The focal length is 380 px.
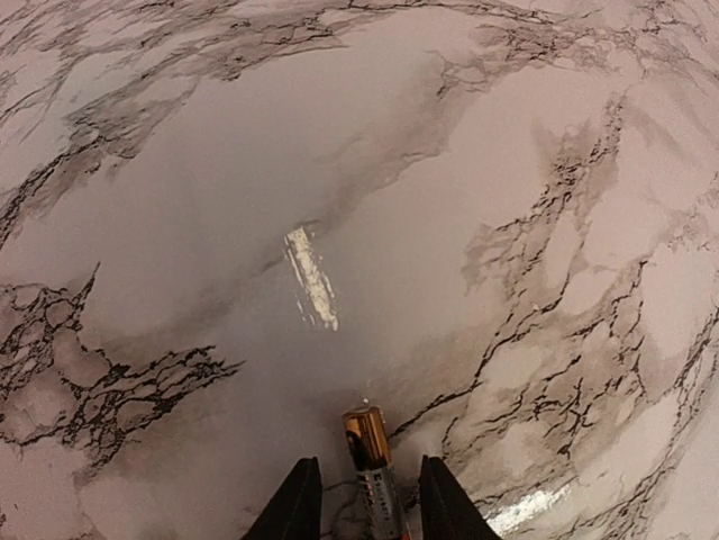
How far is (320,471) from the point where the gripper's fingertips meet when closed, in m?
0.015

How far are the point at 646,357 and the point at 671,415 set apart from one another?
0.096 ft

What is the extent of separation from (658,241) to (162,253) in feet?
0.603

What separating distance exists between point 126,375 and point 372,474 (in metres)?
0.077

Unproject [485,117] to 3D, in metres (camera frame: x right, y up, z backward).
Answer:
(0.043, 0.058, -0.126)

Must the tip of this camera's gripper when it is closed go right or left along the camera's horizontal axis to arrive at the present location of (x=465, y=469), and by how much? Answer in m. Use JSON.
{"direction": "right", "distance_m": 0.028}

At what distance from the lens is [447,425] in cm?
10.3

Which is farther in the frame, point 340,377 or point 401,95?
point 401,95

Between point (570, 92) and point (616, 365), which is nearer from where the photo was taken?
point (616, 365)

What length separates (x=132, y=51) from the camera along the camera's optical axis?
0.394ft

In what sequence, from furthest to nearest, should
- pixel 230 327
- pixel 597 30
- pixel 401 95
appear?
pixel 597 30 > pixel 401 95 > pixel 230 327

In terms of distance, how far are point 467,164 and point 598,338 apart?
0.074 m

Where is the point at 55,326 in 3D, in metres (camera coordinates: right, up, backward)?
(-0.103, -0.016, -0.096)

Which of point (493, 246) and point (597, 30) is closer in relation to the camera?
point (493, 246)

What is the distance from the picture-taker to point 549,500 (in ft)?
0.328

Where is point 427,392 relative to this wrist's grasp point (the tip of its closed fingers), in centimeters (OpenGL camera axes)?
(1.6, 2.1, -1.1)

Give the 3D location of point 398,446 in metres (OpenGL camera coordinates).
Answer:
(0.009, -0.047, -0.100)

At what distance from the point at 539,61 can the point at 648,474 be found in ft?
0.576

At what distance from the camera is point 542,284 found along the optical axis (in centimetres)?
11.4

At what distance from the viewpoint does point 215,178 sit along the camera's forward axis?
11.1 cm

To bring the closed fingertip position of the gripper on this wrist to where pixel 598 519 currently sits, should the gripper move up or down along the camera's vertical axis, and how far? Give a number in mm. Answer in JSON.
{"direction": "down", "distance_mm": 33}

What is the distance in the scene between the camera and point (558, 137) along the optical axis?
0.418 feet

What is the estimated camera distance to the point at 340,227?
112 mm

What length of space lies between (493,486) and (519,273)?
0.067m

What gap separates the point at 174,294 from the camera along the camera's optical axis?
0.338 feet

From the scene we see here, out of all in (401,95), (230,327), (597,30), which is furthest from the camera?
(597,30)

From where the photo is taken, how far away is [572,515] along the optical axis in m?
0.099
